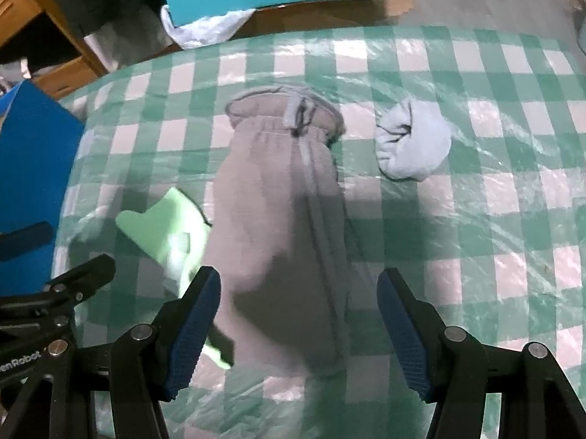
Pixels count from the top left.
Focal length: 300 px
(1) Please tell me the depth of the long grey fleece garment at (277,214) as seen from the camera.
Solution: 20.5 cm.
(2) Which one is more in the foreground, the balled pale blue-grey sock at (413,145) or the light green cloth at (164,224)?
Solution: The balled pale blue-grey sock.
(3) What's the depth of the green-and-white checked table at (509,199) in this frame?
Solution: 21.0 cm.
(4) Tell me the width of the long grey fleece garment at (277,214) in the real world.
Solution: 9.4 cm.
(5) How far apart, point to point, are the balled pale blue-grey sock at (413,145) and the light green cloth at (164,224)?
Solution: 21.4 cm.
